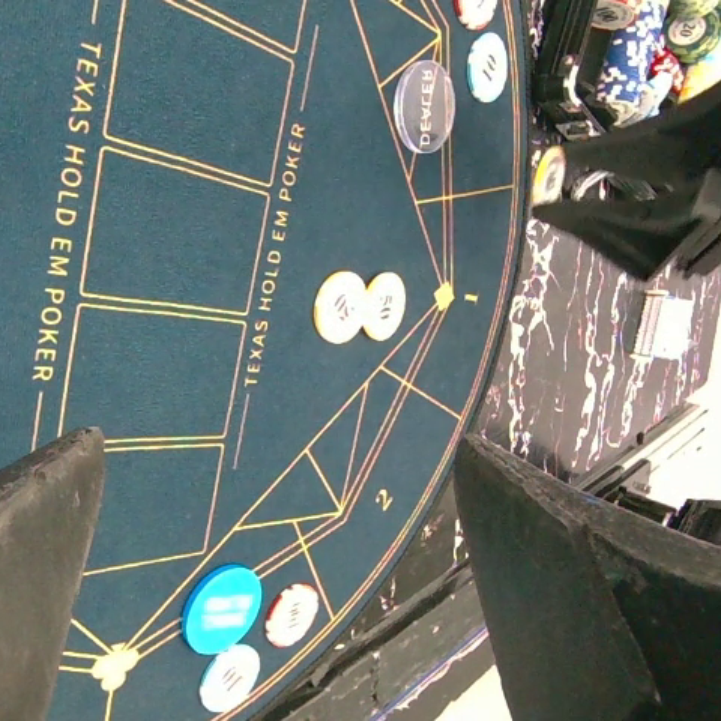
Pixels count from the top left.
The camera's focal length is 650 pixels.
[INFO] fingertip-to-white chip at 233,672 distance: 27.3 centimeters
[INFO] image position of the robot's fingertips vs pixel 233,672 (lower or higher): higher
